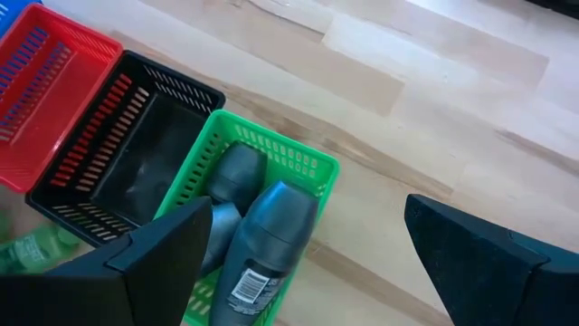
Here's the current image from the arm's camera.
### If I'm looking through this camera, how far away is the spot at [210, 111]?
0.284m

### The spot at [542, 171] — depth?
0.264m

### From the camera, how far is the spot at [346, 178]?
0.276m

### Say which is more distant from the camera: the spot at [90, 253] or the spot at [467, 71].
the spot at [467, 71]

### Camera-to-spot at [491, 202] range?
0.261m

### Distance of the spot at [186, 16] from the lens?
0.337m

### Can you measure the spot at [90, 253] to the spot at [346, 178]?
0.233m

